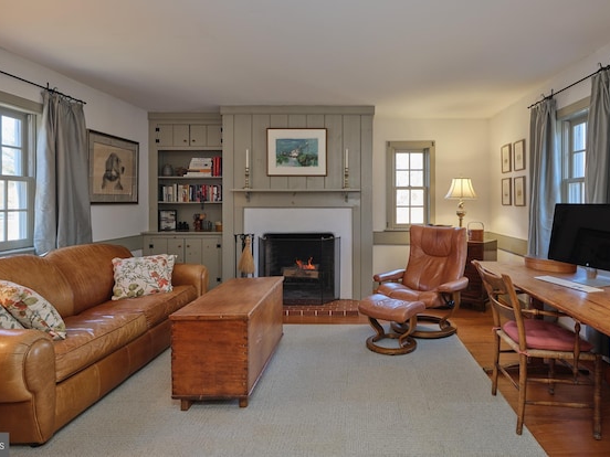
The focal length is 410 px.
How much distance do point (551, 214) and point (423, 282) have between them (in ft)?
4.31

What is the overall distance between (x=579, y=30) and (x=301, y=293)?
3570 mm

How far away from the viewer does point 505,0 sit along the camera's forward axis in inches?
98.8

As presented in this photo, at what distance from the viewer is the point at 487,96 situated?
184 inches

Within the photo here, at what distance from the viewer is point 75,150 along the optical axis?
380cm

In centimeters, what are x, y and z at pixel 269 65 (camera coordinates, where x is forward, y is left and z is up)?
(359, 32, 143)

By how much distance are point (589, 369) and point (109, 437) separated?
10.3ft

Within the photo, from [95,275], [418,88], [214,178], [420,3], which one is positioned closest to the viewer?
[420,3]

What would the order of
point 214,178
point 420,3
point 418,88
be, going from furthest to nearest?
point 214,178 → point 418,88 → point 420,3

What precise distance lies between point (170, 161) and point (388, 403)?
437 cm

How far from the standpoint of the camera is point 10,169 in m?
3.36

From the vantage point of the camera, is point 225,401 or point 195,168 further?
point 195,168

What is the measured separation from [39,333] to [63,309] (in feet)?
3.16

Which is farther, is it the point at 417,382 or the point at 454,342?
the point at 454,342

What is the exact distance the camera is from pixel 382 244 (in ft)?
18.6

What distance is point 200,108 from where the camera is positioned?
5.15m

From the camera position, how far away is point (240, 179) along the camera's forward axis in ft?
16.7

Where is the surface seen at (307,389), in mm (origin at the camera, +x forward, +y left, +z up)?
(2737, -16, -1072)

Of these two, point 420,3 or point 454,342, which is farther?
point 454,342

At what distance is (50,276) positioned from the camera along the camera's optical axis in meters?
2.90

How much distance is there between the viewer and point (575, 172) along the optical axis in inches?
155

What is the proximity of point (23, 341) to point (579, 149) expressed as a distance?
452cm

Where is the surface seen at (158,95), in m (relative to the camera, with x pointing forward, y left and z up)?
(4.54, 1.65, 1.50)
